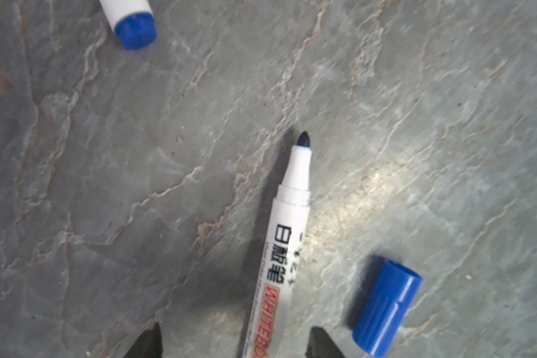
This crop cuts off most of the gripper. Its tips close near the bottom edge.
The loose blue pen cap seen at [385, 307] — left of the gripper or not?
Nope.
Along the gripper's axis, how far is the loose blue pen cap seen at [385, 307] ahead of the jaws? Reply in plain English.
Counting only the direction the gripper points, the loose blue pen cap seen at [385, 307] is ahead of the jaw tips by 0.015 meters.
